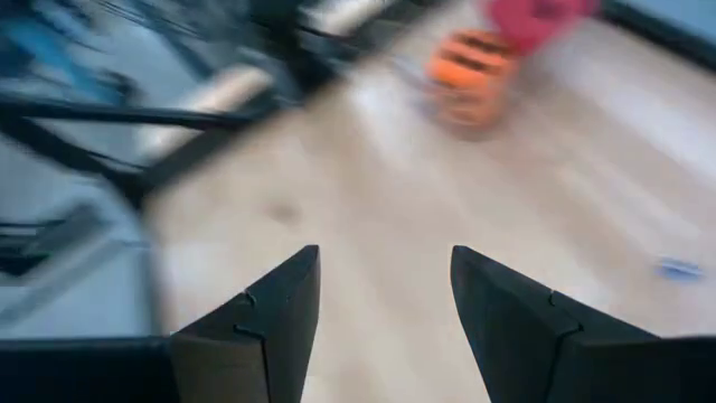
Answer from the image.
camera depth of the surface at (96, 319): 53.0 centimeters.
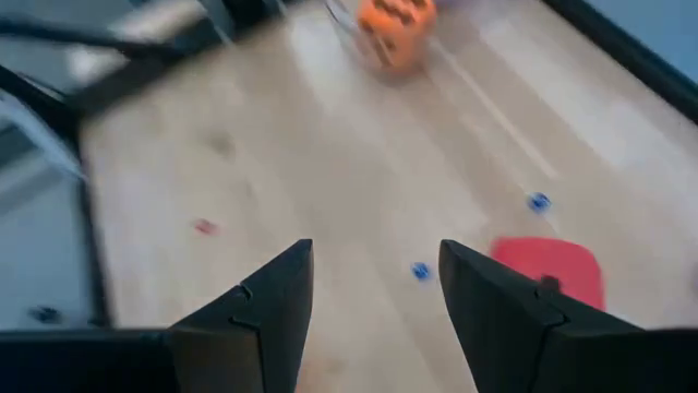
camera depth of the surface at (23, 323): 48.2 centimeters.
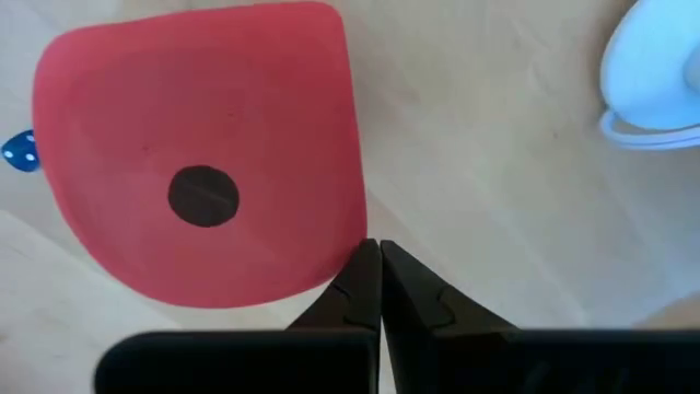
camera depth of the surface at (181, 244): 11.4 centimeters.
